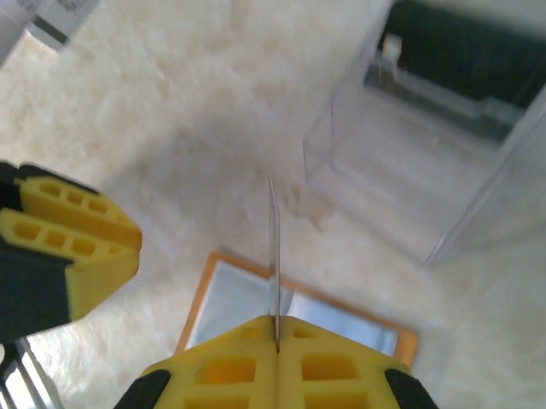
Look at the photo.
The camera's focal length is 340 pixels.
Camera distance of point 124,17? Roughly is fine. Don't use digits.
Three hundred ninety-seven millimetres
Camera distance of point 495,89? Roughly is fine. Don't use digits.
One hundred sixty-nine millimetres
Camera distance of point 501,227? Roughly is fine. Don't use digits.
Two hundred two millimetres
